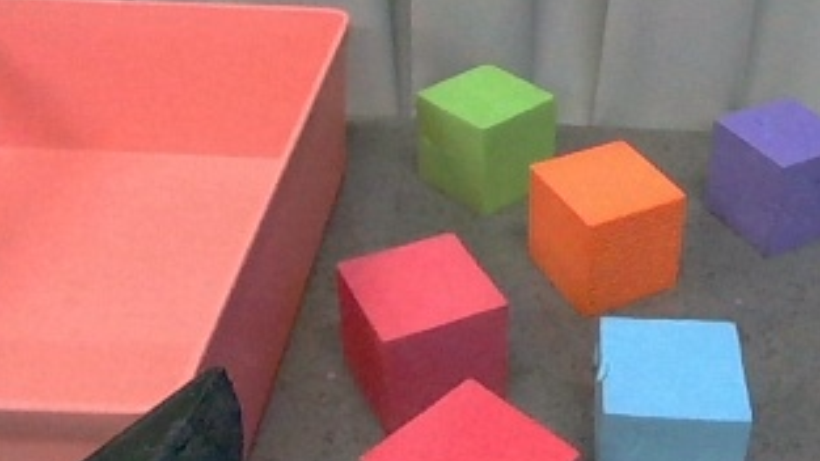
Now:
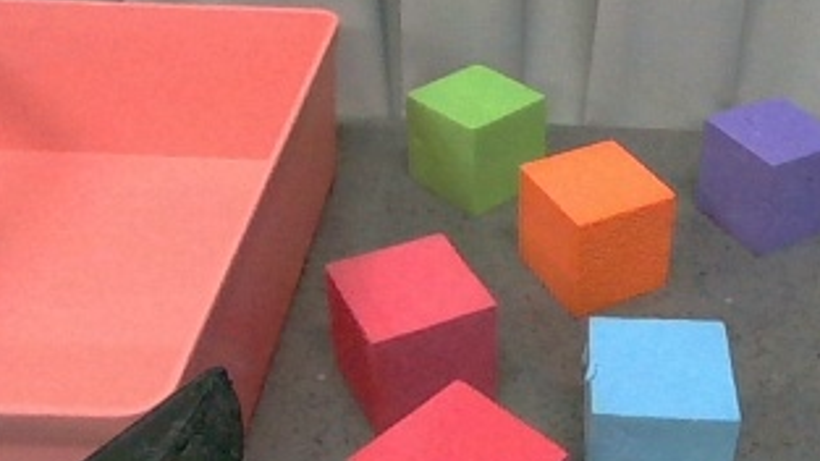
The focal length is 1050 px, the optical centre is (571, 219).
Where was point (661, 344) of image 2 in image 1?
[672, 344]
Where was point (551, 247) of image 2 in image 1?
[561, 247]
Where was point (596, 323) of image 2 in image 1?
[606, 323]
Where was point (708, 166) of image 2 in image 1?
[718, 167]
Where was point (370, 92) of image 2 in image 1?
[380, 92]
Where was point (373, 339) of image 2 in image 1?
[383, 337]
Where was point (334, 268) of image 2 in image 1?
[344, 267]
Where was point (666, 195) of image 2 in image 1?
[676, 195]
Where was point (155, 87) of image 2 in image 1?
[166, 85]
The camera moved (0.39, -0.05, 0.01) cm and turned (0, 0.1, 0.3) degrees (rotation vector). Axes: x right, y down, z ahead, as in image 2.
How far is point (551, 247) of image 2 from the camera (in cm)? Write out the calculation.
Same point in image 1: (561, 247)
Lens distortion: small
Corrected for the turn = (561, 247) rotated by (0, -0.1, -0.3) degrees = (559, 247)
Disparity in x = 559 - 551 = 8 px, too small to triangulate
Depth by eye ~ 55.2 cm
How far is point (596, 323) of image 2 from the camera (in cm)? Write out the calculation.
Same point in image 1: (606, 323)
Lens distortion: small
Corrected for the turn = (606, 323) rotated by (0, -0.1, -0.3) degrees = (605, 323)
Disparity in x = 605 - 596 = 9 px, too small to triangulate
Depth by eye ~ 45.6 cm
